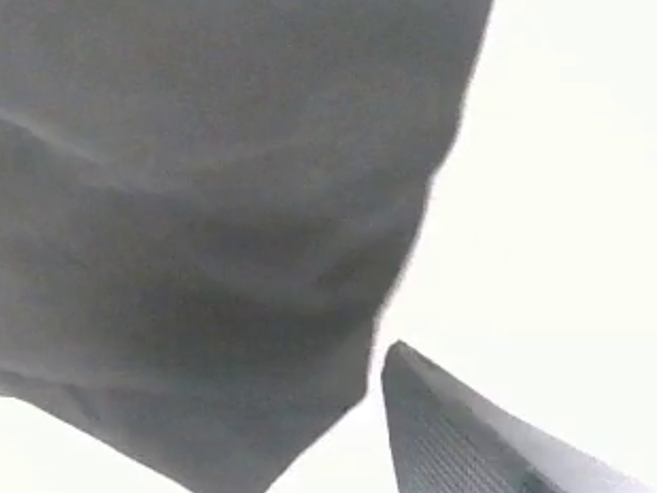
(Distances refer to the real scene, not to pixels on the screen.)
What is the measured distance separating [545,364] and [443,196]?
5.3 centimetres

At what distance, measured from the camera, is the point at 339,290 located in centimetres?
21.4

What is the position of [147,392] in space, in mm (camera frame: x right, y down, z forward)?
(-50, 41, 227)

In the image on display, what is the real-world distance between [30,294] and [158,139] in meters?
0.066

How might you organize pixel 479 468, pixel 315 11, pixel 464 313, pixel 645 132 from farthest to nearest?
pixel 464 313 → pixel 645 132 → pixel 315 11 → pixel 479 468

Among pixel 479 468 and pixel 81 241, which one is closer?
pixel 479 468

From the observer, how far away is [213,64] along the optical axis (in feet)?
0.581

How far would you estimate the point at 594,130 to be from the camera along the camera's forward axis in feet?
0.656

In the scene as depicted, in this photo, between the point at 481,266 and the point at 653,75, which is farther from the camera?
the point at 481,266

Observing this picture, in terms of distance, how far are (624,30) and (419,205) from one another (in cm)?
5.7

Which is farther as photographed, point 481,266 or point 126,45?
point 481,266

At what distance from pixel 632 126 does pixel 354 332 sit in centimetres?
8.2

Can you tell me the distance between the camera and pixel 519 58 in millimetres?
197

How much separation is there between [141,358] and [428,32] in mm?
110

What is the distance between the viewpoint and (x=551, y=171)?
0.206 m

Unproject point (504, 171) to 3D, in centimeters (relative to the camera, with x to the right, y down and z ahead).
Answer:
(4.1, -1.8, 20.8)

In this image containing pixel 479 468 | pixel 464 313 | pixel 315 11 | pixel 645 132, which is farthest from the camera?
pixel 464 313

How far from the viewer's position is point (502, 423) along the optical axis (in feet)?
0.357

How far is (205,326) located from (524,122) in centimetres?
9.2

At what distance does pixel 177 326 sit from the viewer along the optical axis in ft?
0.705

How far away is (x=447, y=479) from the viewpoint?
11.7 cm

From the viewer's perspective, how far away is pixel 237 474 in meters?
0.234

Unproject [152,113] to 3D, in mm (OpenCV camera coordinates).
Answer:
(-39, -30, 183)
